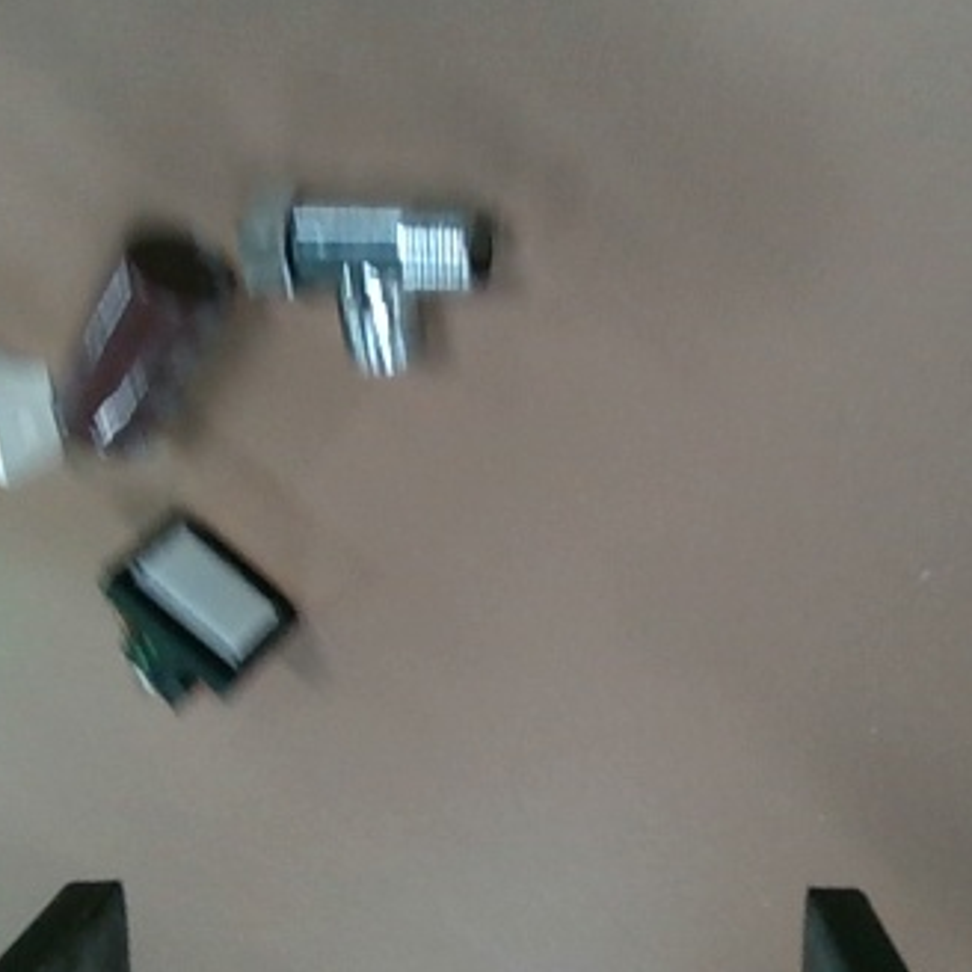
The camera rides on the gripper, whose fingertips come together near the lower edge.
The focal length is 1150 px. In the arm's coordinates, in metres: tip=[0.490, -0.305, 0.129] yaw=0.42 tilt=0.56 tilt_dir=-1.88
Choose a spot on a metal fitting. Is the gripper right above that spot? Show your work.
Metal fitting: at (365, 265)
Where the gripper would land: (714, 511)
Gap right in the picture ≈ -0.078 m
Gap up in the picture ≈ 0.060 m
Picture right, in the arm's axes = (cos(yaw), sin(yaw)) = (cos(0.42), sin(0.42)) = (0.913, 0.408)
Picture up, in the arm's axes = (-sin(yaw), cos(yaw)) = (-0.408, 0.913)
Move = gap right × picture right + gap up × picture up = -0.078 × (0.913, 0.408) + 0.060 × (-0.408, 0.913) = (-0.096, 0.023) m
Target = tip + move = (0.490, -0.305) + (-0.096, 0.023) = (0.394, -0.282) m
Length of the move = √((-0.096)² + 0.023²) = 0.099 m
Lined up (within 0.02 m)? 0.099 ≥ 0.02, so no
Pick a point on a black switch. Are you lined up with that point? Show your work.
Black switch: at (205, 608)
Where the gripper would land: (714, 511)
Gap right in the picture ≈ -0.144 m
Gap up in the picture ≈ -0.047 m
Picture right, in the arm's axes = (cos(yaw), sin(yaw)) = (cos(0.42), sin(0.42)) = (0.913, 0.408)
Picture up, in the arm's axes = (-sin(yaw), cos(yaw)) = (-0.408, 0.913)
Move = gap right × picture right + gap up × picture up = -0.144 × (0.913, 0.408) + (-0.047) × (-0.408, 0.913) = (-0.112, -0.102) m
Target = tip + move = (0.490, -0.305) + (-0.112, -0.102) = (0.378, -0.407) m
Length of the move = √((-0.112)² + (-0.102)²) = 0.151 m
Lined up (within 0.02 m)? 0.151 ≥ 0.02, so no
